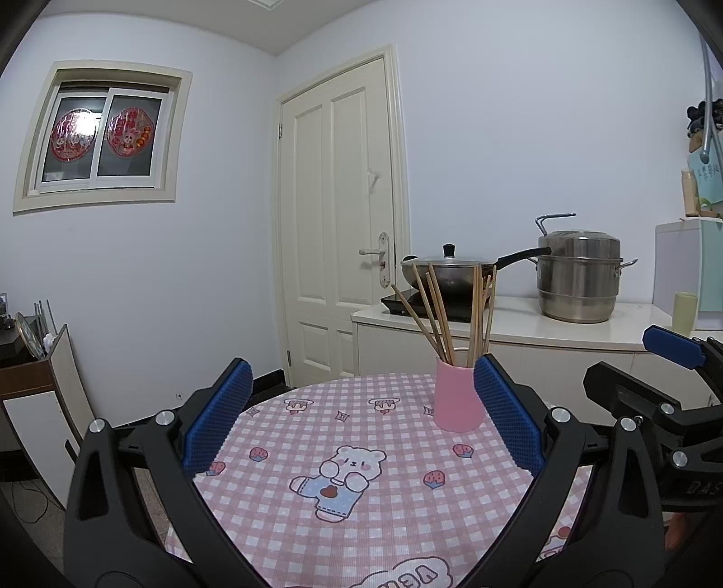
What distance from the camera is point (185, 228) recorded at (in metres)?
1.29

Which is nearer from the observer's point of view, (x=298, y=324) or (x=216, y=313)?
(x=216, y=313)

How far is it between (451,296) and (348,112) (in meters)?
1.13

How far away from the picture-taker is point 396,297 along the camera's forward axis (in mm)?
808

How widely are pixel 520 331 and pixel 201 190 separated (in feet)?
5.36

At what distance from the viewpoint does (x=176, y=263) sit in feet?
4.14

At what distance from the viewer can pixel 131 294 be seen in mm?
1050

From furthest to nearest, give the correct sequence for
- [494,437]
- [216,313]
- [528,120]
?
[216,313] > [528,120] > [494,437]

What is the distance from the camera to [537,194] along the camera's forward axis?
2.856ft

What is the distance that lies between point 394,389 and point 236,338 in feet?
4.55

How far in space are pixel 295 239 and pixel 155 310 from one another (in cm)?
92.5

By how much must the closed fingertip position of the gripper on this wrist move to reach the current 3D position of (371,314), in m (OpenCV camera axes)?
(0.021, 0.067, 0.684)

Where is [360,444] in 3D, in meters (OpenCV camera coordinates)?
(-0.004, 0.227, 0.337)

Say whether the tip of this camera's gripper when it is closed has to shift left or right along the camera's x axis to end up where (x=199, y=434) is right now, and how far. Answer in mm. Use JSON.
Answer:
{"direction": "left", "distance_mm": 50}

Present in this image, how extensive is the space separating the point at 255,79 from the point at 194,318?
1.65 meters

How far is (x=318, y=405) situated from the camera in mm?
442

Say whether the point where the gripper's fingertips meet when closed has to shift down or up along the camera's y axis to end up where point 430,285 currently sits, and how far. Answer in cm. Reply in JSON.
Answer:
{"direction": "up", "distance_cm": 2.7}

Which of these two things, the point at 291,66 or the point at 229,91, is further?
the point at 291,66

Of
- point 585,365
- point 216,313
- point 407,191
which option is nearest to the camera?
point 585,365

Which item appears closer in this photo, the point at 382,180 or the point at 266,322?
the point at 382,180

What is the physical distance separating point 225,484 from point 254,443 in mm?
90

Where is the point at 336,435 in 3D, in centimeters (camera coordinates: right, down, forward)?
(-4.0, 22.5, 35.8)

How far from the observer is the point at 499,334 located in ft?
1.87

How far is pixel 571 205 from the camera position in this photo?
797 mm

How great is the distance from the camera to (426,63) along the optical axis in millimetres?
1022

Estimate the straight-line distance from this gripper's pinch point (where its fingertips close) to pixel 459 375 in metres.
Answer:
0.26

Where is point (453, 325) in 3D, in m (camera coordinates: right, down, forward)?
(0.222, 0.115, 0.658)
